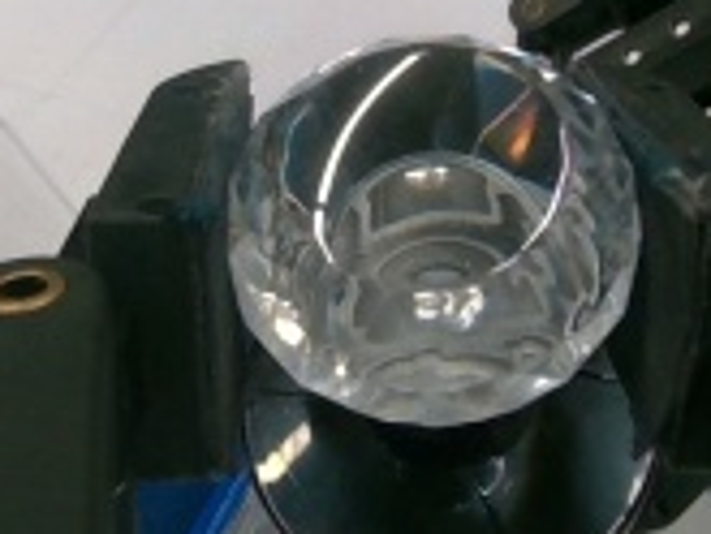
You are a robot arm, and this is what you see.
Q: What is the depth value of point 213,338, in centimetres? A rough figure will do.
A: It's 8 cm away.
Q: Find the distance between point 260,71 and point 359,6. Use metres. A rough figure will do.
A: approx 0.05 m
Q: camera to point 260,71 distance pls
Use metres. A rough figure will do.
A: 0.36 m from the camera.
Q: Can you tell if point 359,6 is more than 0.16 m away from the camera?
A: yes
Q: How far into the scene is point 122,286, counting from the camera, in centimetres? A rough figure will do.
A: About 8 cm.
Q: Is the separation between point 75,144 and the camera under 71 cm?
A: yes
